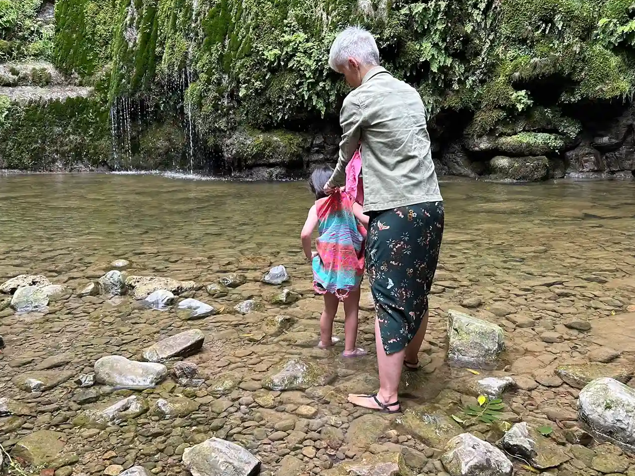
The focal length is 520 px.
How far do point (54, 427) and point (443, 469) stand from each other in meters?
1.79

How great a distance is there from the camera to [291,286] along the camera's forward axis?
14.6ft

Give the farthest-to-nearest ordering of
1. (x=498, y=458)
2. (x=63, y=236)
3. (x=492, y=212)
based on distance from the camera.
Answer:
(x=492, y=212) > (x=63, y=236) > (x=498, y=458)

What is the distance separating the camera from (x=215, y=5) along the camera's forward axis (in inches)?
502

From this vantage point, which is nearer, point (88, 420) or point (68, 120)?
point (88, 420)

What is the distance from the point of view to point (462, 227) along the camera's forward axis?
21.3ft

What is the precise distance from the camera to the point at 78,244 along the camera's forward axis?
588 centimetres

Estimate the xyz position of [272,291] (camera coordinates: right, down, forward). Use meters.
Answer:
(-0.37, 0.44, 4.33)

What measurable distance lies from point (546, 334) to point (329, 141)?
938cm

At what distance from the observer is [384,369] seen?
2.60m

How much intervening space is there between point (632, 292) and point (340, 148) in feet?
9.70

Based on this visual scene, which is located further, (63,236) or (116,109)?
(116,109)

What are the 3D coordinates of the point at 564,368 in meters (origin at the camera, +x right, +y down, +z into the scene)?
(1.41, 0.74, 2.95)

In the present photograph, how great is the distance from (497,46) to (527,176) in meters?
3.14

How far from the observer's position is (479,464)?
2.10m

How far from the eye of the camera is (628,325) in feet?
11.5

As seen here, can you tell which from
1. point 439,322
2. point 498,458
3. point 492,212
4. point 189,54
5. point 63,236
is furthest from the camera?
point 189,54

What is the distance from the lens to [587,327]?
3494 mm

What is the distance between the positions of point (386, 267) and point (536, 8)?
10.7m

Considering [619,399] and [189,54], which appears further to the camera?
[189,54]

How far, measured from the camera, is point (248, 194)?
956 cm

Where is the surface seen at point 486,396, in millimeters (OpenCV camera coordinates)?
(881, 819, 2708)

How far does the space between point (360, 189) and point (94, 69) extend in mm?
15636
